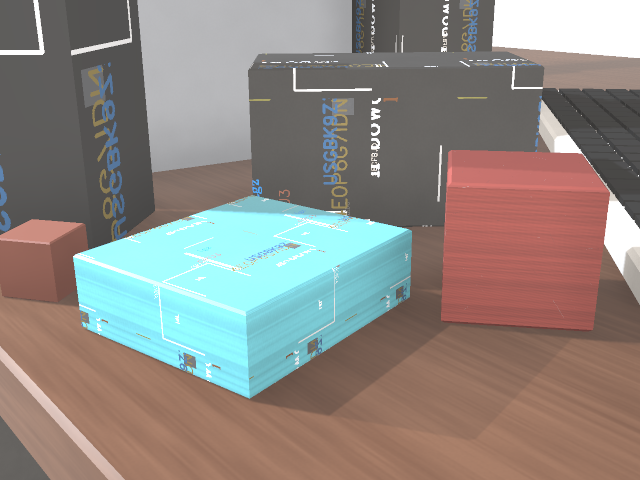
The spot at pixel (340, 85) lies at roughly 13 inches from the camera.
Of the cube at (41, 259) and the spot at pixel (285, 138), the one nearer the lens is the cube at (41, 259).
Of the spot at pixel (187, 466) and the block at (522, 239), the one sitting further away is the block at (522, 239).
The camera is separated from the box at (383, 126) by 13 inches.
